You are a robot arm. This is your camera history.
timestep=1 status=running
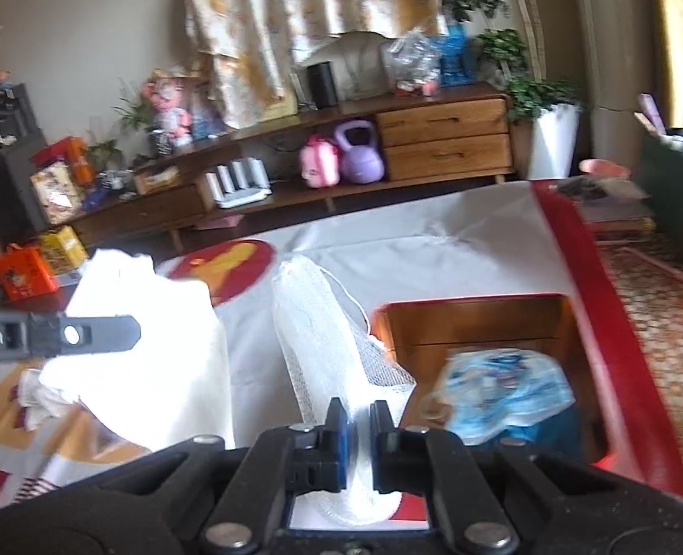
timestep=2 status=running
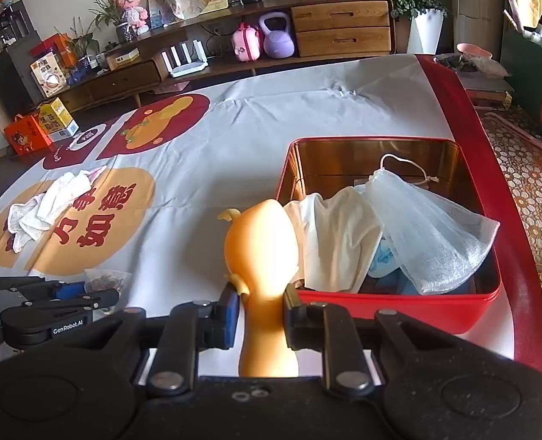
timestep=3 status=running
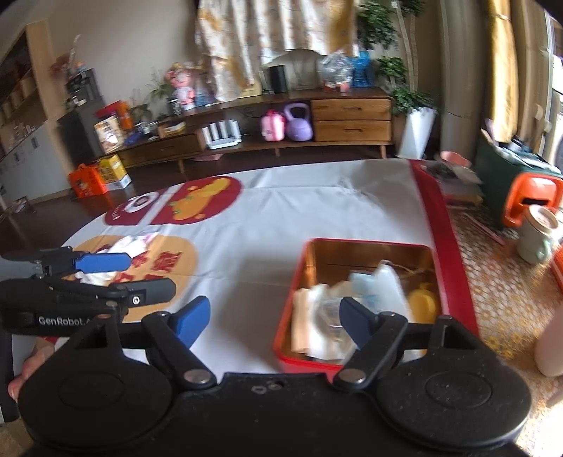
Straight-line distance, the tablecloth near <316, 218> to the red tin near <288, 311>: 25.5 centimeters.
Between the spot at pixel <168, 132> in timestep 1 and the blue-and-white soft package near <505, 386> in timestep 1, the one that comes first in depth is the blue-and-white soft package near <505, 386> in timestep 1.
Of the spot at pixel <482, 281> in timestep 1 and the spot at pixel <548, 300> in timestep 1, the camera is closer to the spot at pixel <548, 300> in timestep 1.
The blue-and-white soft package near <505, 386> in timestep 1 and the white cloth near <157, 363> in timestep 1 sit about 23.0 centimeters from each other.
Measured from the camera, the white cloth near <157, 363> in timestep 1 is 20.2 centimeters away.
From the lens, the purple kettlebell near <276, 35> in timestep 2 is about 146.2 centimeters away.
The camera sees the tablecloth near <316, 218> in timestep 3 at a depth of 49.6 centimeters.
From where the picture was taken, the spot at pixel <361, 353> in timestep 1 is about 15.6 centimeters away.
